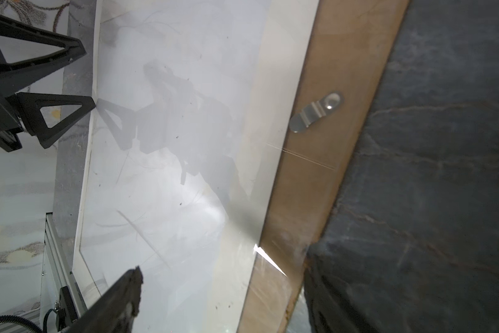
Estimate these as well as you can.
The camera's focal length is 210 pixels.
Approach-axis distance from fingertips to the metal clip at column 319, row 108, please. ~3.1 cm
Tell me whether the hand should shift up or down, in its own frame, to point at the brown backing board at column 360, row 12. up
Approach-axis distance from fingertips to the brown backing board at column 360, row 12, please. ~3.7 cm
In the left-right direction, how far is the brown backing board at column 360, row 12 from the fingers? right by 5.7 cm
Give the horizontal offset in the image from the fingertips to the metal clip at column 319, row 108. right by 4.6 cm
